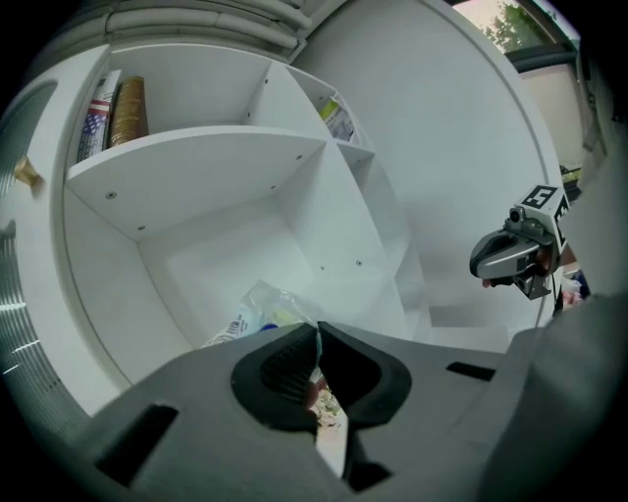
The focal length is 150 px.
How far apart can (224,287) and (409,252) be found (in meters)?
0.612

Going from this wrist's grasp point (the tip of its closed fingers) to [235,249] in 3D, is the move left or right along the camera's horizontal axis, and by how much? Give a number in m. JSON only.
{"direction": "left", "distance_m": 0.199}

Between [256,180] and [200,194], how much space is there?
0.396ft

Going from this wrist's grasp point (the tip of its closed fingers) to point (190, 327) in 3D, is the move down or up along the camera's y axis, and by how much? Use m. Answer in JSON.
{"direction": "down", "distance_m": 0.113}

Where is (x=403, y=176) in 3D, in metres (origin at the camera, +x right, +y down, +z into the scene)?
(0.494, -0.405, 0.692)

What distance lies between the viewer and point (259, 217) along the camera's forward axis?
390 mm

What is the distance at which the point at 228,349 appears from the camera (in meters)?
0.066

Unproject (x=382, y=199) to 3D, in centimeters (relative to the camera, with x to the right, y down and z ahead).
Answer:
(24.9, -18.6, 49.5)

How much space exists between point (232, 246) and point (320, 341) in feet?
1.044

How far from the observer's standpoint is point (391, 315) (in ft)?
1.156

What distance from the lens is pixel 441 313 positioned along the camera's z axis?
80.6cm

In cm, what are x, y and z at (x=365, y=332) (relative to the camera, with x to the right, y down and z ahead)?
(3.4, 5.4, 8.7)

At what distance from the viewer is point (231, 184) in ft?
0.845

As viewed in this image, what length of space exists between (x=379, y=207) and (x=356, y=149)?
0.237m

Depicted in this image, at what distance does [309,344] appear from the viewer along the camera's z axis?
0.302 feet

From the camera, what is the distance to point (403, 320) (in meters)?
0.334

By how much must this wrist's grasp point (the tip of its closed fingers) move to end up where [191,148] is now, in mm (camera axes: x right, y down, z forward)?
(-152, -175, 15)

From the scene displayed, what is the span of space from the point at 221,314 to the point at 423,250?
39.42 inches

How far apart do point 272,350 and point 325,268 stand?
0.358 m

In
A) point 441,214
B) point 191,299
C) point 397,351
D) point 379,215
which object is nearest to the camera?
point 397,351

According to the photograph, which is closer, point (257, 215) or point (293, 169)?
point (293, 169)

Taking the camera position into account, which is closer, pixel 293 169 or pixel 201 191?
pixel 201 191

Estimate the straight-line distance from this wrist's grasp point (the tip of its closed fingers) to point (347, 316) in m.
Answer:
0.149

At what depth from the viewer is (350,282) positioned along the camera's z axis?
35.4 cm

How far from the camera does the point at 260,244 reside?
380 mm

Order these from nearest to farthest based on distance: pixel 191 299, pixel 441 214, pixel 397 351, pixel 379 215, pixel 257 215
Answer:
pixel 397 351 < pixel 191 299 < pixel 257 215 < pixel 379 215 < pixel 441 214

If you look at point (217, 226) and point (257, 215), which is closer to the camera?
point (217, 226)
